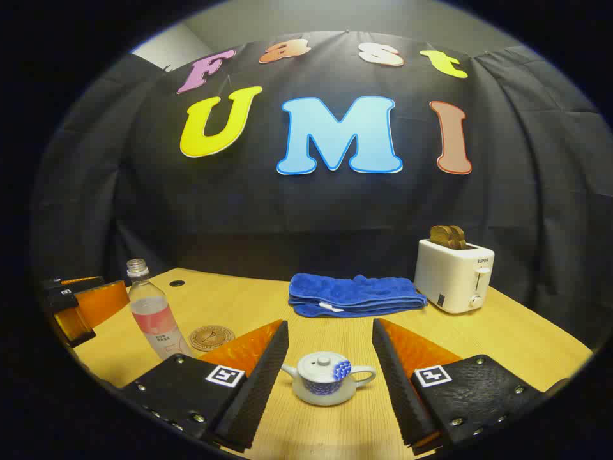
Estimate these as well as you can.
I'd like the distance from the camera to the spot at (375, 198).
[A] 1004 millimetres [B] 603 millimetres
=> [B]
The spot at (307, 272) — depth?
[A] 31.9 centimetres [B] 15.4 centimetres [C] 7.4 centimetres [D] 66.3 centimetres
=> [D]
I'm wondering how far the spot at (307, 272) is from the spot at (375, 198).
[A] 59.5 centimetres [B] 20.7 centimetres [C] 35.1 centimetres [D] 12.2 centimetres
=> [C]
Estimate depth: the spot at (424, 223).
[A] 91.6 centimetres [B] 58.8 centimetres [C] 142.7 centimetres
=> [B]
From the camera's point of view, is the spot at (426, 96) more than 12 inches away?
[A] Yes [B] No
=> [A]
